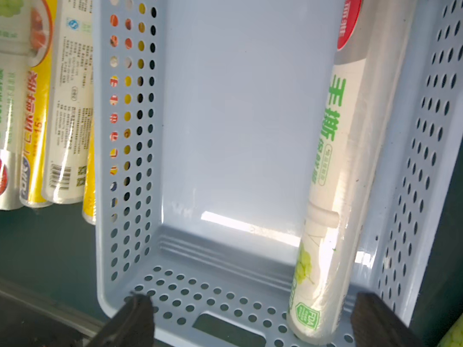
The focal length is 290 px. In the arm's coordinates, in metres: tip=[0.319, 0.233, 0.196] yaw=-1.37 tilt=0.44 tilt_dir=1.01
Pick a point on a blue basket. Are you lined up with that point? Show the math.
Blue basket: pixel (223, 54)
Going straight down, the gripper lands at: (307, 191)
Offset right in the image ≈ -0.086 m
Offset up in the image ≈ 0.107 m
Image right, in the arm's axes = (cos(yaw), sin(yaw)) = (cos(-1.37), sin(-1.37)) = (0.199, -0.980)
Image up, in the arm's axes = (-sin(yaw), cos(yaw)) = (0.980, 0.199)
Move = offset right * image right + offset up * image up = -0.086 * (0.199, -0.980) + 0.107 * (0.980, 0.199) = (0.088, 0.106) m
Target = tip + move = (0.319, 0.233) + (0.088, 0.106) = (0.407, 0.339) m
Length of the move = sqrt(0.088^2 + 0.106^2) = 0.138 m
Lined up (within 0.02 m)? 0.138 >= 0.02, so no
